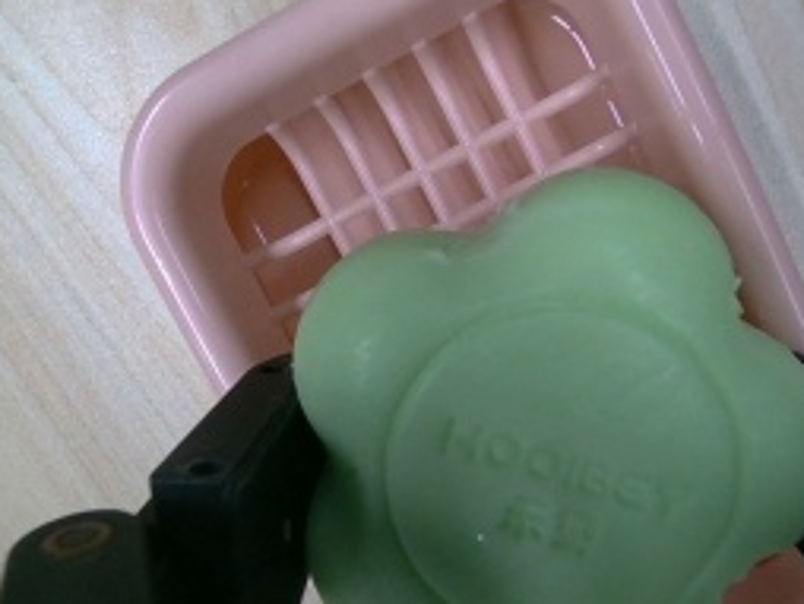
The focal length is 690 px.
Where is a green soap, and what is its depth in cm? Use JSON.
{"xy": [574, 428], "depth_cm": 6.8}
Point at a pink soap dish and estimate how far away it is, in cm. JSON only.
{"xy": [447, 80], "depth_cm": 10.9}
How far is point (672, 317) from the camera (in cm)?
6.7
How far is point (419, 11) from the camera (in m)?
0.097
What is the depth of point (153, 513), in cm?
6.7
